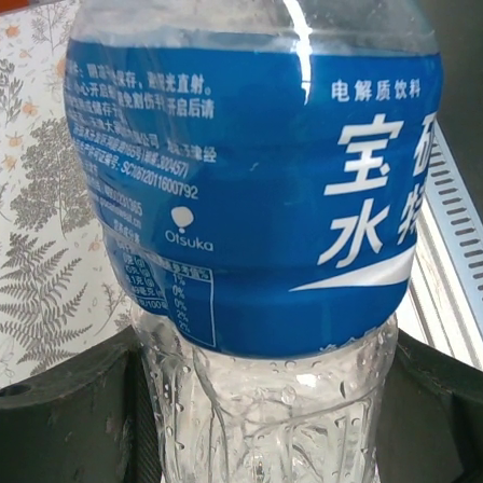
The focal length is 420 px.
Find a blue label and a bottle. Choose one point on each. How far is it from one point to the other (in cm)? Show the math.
Blue label: pixel (254, 178), depth ≈ 5.6 cm
Bottle: pixel (252, 134), depth ≈ 5.4 cm
Offset in the image plane ≈ 0.5 cm
Depth offset = 5.6 − 5.4 = 0.2 cm
Straight-line distance = √(offset in the image plane² + depth offset²) = √(0.5² + 0.2²) = 0.5 cm
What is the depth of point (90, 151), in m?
0.066
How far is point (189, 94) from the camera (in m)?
0.053
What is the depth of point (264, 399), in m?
0.085
